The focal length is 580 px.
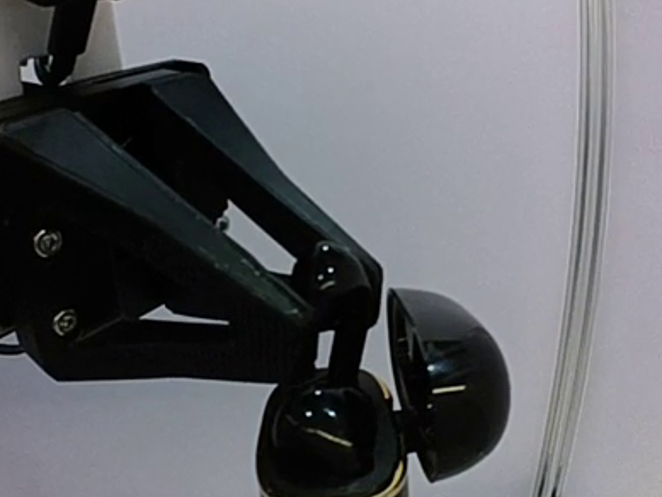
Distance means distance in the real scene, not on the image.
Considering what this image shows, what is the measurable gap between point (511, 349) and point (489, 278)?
104mm

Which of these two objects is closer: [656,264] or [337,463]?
[337,463]

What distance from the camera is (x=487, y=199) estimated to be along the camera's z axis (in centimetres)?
64.4

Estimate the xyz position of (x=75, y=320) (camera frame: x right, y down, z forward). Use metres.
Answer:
(-0.059, 0.017, 0.126)

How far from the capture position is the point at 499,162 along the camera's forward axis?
2.099ft

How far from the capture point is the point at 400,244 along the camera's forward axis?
24.56 inches

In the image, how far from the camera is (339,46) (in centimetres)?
56.4

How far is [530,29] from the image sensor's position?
0.62 m

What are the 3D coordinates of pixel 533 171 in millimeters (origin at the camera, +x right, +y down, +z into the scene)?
(239, -91, 655)

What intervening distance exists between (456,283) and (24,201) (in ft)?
1.91

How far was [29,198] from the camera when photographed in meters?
0.11

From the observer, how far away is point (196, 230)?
0.10 m

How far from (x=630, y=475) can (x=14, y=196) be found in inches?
28.33

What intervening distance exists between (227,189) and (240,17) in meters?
0.46

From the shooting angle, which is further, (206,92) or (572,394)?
(572,394)

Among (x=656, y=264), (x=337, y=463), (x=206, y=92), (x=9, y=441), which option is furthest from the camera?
(x=656, y=264)

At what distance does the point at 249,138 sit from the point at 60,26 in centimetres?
5.6

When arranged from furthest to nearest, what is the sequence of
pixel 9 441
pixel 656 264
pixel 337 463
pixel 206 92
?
pixel 656 264 → pixel 9 441 → pixel 206 92 → pixel 337 463

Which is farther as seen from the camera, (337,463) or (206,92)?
(206,92)

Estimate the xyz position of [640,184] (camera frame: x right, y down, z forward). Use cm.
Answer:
(35.6, -7.2, 60.1)

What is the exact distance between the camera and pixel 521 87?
24.81 inches

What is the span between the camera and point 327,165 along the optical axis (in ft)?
1.92

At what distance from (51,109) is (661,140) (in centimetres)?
62.7
